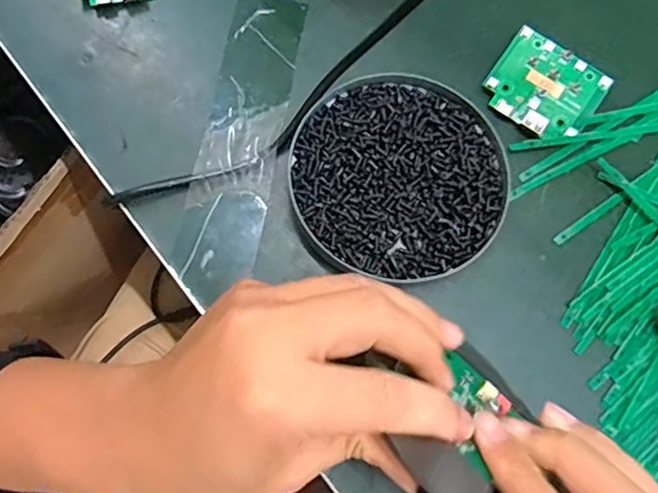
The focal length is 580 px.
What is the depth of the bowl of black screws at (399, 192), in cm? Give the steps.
Endpoints: (289, 179), (509, 179)
Physical size ≈ 11.9 cm
Size in pixels = 509 - 289 = 220 px
Depth = focal length · physical size / size in pixels = 580 · 11.9 / 220 = 31.4 cm
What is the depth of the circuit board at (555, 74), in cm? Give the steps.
Endpoints: (502, 53), (594, 113)
Physical size ≈ 6.3 cm
Size in pixels = √((594 - 502)² + (113 - 53)²) = 110 px
Depth = focal length · physical size / size in pixels = 580 · 6.3 / 110 = 33.2 cm
